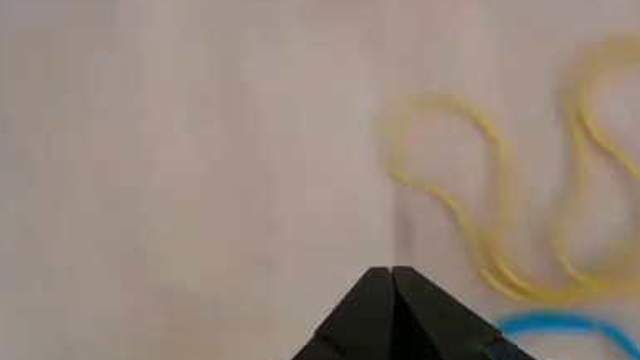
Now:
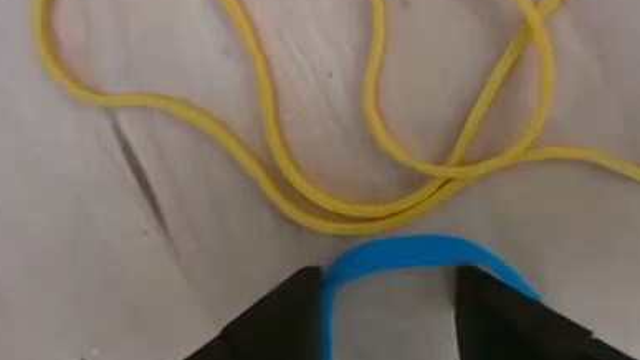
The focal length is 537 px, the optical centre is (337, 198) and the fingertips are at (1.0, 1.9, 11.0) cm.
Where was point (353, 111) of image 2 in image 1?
[543, 232]
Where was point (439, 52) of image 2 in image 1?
[604, 216]
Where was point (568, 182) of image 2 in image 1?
out of view
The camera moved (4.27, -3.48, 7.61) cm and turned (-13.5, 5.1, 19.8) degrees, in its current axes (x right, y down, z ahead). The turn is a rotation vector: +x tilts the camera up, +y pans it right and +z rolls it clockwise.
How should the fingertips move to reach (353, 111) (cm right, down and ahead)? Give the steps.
Match in image 1: (543, 232)
Lens distortion: small
Without the rotation = (543, 232) rotated by (13.5, -5.1, -19.8) degrees = (473, 44)
Disparity in x = 473 - 353 = 120 px
Pixels from centre = 473 - 337 = 136 px
Depth = (focal length · move right - pixels from centre · move ahead) / disparity = (537 · 4.27 - 136 · 7.61) / 120 = (2292.99 - 1034.96) / 120 = 1258.03 / 120 = 10.5 cm
Right of the camera = (x - centre x) · depth / focal length = (353 - 337) · 10.5 / 537 = 0.3 cm
Down from the camera = (y - centre y) · depth / focal length = (111 - 198) · 10.5 / 537 = -1.7 cm
Offset = (right, down, depth) - fingertips = (0.3, -1.7, 10.5) - (1.0, 1.9, 11.0) = (-0.7, -3.6, -0.5) cm
Between the fingers? no
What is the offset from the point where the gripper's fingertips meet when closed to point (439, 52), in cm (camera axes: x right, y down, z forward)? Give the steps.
Match in image 1: (604, 216)
Lens distortion: small
Without the rotation = (604, 216) rotated by (13.5, -5.1, -19.8) degrees = (525, 8)
Disparity in x = 525 - 439 = 86 px
Pixels from centre = 525 - 337 = 188 px
Depth = (focal length · move right - pixels from centre · move ahead) / disparity = (537 · 4.27 - 188 · 7.61) / 86 = (2292.99 - 1430.68) / 86 = 862.31 / 86 = 10.0 cm
Right of the camera = (x - centre x) · depth / focal length = (439 - 337) · 10.0 / 537 = 1.9 cm
Down from the camera = (y - centre y) · depth / focal length = (52 - 198) · 10.0 / 537 = -2.7 cm
Offset = (right, down, depth) - fingertips = (1.9, -2.7, 10.0) - (1.0, 1.9, 11.0) = (0.9, -4.6, -1.0) cm
Between the fingers? no
